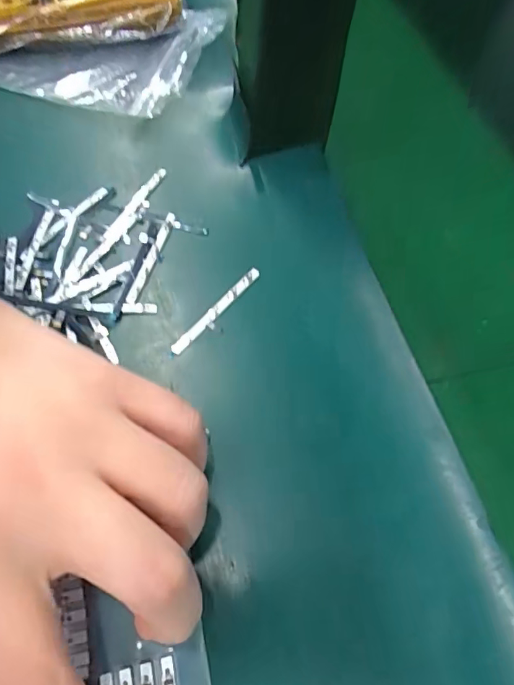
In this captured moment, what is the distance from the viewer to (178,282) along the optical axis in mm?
232

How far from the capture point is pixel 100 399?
0.15 metres

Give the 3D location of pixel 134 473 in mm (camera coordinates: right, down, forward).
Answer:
(-36, 39, 140)

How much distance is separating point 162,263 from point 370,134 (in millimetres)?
150

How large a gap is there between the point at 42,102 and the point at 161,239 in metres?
0.14

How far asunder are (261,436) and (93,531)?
0.09m

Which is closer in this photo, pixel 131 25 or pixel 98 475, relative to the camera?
pixel 98 475

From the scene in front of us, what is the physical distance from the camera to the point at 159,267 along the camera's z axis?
9.27 inches

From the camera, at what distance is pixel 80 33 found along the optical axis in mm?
313

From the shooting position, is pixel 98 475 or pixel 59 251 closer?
pixel 98 475

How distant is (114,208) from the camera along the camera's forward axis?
9.98 inches

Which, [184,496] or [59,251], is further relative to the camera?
[59,251]

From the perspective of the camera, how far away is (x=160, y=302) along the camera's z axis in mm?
226

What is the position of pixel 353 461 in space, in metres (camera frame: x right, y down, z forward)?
(0.040, 0.049, 0.194)

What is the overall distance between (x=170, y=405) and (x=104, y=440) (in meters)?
0.03

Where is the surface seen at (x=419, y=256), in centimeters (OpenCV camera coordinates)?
(9.1, -4.8, 26.5)

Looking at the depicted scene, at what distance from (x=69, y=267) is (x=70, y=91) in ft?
0.49

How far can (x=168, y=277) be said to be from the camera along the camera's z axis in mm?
233

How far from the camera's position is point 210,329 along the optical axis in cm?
22.1

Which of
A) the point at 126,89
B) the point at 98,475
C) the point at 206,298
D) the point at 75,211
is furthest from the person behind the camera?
the point at 126,89

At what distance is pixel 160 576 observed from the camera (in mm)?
123

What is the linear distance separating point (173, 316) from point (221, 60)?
0.19 metres

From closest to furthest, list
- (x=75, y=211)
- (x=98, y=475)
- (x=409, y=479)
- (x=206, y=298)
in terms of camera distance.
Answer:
1. (x=98, y=475)
2. (x=409, y=479)
3. (x=206, y=298)
4. (x=75, y=211)
